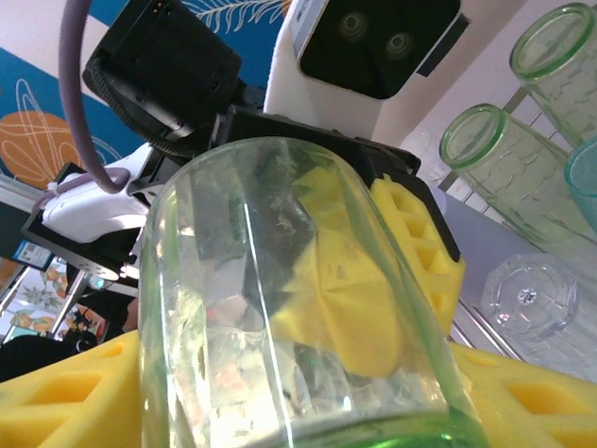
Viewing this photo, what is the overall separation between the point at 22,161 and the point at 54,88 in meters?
0.167

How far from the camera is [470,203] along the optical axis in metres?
0.493

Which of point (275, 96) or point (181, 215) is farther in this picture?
point (275, 96)

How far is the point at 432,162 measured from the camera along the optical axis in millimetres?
593

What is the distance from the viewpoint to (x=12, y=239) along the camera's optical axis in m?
0.794

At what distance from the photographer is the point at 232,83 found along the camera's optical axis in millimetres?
192

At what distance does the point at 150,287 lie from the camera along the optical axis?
8.0cm

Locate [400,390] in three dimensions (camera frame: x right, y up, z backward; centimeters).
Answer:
(1.7, -2.8, -6.2)

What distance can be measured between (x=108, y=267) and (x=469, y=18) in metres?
0.701

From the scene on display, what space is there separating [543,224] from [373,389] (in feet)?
1.179

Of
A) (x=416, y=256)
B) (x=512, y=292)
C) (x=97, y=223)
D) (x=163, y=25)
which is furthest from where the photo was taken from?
(x=97, y=223)

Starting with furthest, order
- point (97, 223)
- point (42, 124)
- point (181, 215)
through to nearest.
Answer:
point (42, 124)
point (97, 223)
point (181, 215)

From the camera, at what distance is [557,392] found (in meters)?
0.069

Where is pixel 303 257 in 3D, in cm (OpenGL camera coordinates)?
(0.1, -0.7, -7.8)

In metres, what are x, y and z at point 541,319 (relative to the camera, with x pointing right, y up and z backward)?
(0.164, -0.065, -0.248)

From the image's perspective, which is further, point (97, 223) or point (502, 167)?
point (97, 223)

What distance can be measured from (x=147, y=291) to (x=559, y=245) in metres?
0.400

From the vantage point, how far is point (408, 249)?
11.3 centimetres

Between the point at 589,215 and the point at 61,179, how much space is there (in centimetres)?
48.1

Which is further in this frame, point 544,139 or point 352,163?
point 544,139

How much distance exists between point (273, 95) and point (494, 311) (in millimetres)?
240

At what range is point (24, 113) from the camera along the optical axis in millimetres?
650

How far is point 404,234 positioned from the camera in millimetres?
116
